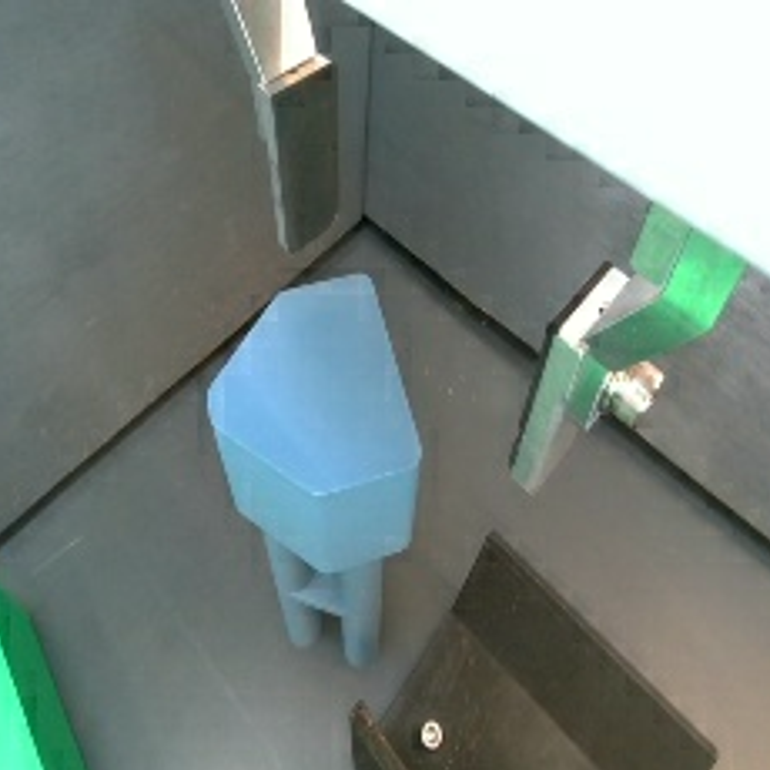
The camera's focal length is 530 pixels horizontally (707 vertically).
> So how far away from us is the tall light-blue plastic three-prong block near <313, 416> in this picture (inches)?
6.2 inches.
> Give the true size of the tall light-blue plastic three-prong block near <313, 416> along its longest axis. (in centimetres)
14.4 centimetres.
